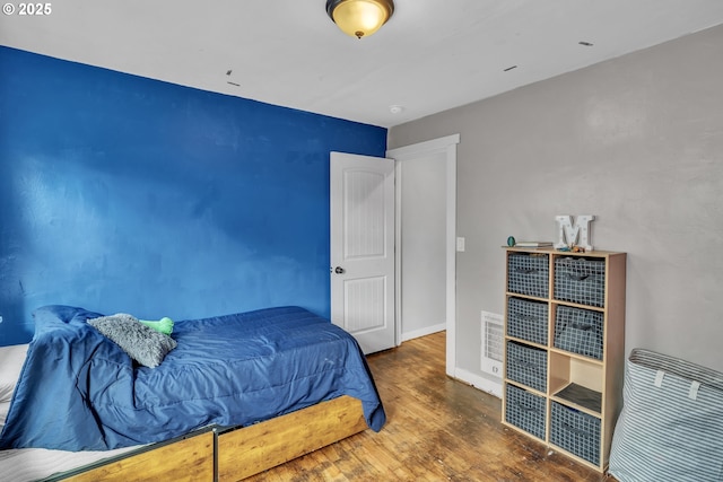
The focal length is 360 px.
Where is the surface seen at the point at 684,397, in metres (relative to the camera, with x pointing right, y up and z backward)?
(1.45, -0.71, -1.64)

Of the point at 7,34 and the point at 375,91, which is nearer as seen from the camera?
the point at 7,34

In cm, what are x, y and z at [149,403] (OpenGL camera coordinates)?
(-101, -77, -173)

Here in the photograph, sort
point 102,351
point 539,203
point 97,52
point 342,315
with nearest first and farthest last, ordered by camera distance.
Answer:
point 102,351
point 97,52
point 539,203
point 342,315

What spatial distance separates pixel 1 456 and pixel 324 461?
4.77 ft

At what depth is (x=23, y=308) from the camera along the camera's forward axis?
2166 millimetres

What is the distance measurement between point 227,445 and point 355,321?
1838 mm

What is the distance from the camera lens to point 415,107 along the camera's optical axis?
315 centimetres

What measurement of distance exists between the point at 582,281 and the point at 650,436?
0.79 meters

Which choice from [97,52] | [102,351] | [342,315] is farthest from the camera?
[342,315]

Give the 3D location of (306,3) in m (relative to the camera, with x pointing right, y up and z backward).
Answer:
(-0.25, 1.07, -1.65)

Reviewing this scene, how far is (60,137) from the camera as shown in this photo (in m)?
2.26

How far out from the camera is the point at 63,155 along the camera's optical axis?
2266mm

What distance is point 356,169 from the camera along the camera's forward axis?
3543mm

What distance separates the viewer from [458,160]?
3143mm

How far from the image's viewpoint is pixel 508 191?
2785 mm

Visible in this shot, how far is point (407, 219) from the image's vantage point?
4129 mm

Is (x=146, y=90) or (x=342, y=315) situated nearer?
(x=146, y=90)

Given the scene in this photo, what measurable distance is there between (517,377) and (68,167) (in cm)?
319

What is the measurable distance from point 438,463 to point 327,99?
2.69m

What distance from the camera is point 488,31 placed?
1.88 m

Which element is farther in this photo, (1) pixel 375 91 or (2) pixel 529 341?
(1) pixel 375 91

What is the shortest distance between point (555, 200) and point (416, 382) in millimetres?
1841
